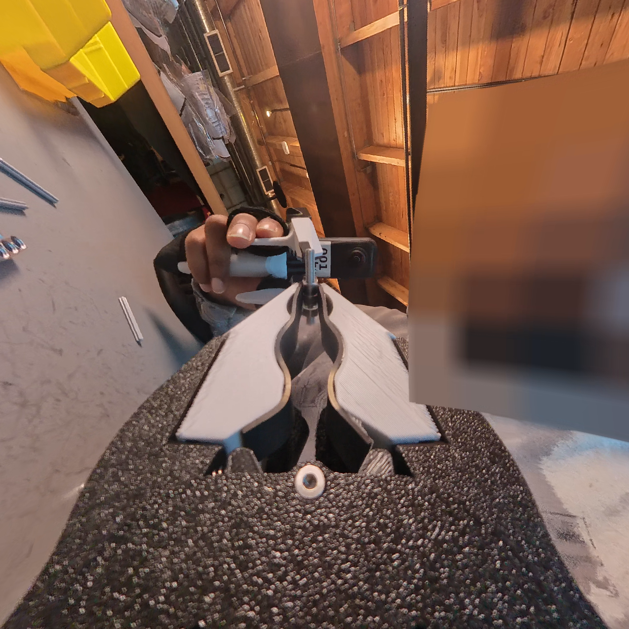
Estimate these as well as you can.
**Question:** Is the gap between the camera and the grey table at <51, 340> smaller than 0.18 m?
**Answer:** yes

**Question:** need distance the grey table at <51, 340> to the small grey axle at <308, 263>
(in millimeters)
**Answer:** About 127 mm apart.

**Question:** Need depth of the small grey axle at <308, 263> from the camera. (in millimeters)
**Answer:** 136 mm or so.

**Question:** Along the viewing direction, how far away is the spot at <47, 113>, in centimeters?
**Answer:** Maybe 27.7 cm.

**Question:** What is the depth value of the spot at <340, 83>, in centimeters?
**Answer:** Its depth is about 347.4 cm.

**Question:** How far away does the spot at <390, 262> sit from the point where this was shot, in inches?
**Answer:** About 195.7 in.

